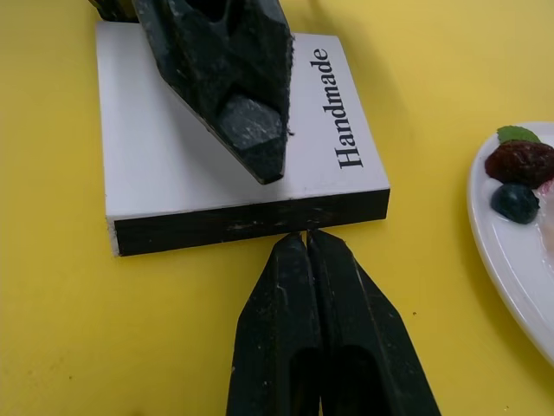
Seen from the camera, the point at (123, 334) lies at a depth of 3 inches.
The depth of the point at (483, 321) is 4 inches.
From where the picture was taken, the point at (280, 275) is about 3 inches away.
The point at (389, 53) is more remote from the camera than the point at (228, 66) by 4 inches.
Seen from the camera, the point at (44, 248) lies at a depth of 3 inches.
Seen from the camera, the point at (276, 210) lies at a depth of 4 inches.
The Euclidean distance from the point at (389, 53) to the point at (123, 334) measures 6 inches.
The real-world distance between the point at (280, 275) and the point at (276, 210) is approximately 1 inch.
